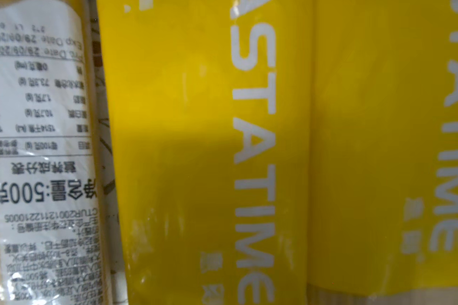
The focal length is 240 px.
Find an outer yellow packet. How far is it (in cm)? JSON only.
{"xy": [207, 51], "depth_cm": 8.3}
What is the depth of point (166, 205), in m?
0.093
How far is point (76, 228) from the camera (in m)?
0.104
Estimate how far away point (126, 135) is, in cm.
9.2
